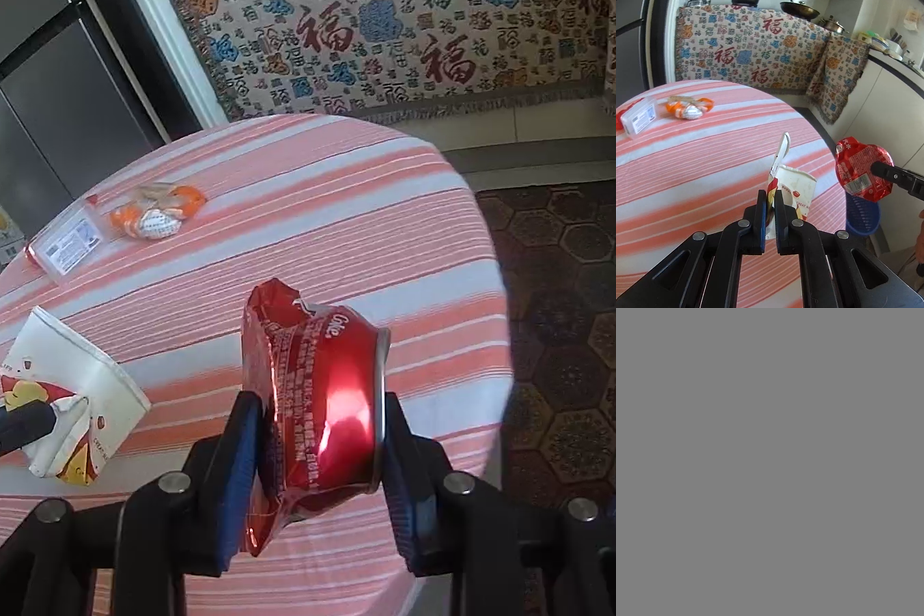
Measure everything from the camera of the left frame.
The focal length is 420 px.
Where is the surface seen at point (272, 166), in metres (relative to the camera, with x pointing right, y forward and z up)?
(-0.036, 0.403, 0.141)

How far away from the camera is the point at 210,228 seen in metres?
0.364

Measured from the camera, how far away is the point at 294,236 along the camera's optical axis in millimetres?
314

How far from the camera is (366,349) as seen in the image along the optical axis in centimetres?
10.3

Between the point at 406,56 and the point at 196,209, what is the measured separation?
628mm

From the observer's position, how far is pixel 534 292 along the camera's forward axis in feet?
2.309

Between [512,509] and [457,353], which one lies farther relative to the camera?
[457,353]

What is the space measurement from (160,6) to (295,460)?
93.7 cm

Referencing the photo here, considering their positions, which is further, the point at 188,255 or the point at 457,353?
the point at 188,255

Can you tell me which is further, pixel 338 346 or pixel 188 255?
pixel 188 255

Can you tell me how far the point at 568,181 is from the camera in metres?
0.847

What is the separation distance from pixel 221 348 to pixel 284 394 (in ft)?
0.561

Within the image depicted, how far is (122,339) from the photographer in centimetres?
30.3

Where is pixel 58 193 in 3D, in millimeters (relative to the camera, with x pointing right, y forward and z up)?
(-795, 1123, 354)

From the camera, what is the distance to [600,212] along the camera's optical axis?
75.6 centimetres

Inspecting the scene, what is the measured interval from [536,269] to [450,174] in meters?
0.542

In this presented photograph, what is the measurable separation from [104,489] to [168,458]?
0.050m

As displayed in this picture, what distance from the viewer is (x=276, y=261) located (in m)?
0.301

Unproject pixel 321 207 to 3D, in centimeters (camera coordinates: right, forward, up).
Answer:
(1.1, 32.7, 8.0)

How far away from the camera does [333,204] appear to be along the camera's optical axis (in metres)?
0.326

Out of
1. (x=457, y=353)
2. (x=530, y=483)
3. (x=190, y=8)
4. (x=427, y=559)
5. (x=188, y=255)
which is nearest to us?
(x=427, y=559)

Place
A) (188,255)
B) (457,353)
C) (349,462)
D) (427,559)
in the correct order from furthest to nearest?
(188,255), (457,353), (349,462), (427,559)

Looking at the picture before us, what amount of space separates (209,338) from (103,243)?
24.2cm
